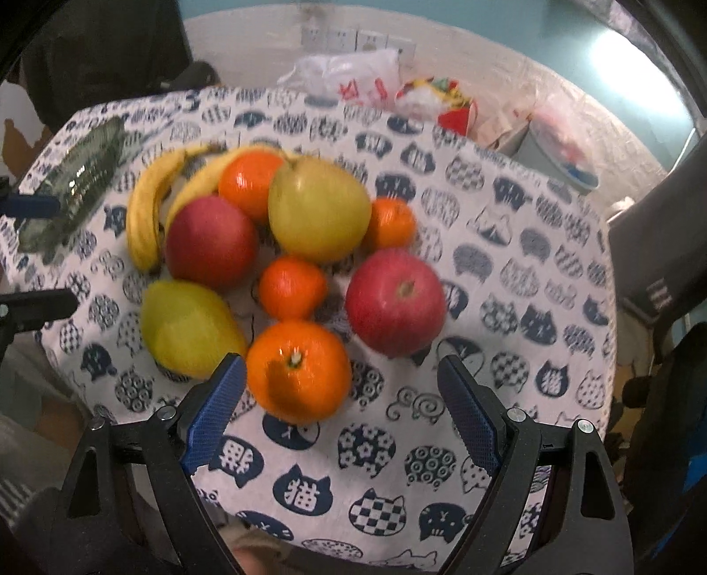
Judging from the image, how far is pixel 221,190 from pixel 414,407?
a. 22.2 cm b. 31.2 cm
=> a.
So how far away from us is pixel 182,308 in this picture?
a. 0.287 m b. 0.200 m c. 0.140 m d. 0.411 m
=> c.
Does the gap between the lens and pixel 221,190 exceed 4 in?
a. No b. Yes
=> b.
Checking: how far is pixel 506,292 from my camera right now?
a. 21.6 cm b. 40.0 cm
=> a.
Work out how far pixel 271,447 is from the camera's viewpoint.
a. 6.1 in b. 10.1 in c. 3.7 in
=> a.
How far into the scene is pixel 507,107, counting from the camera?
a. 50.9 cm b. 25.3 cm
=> a.
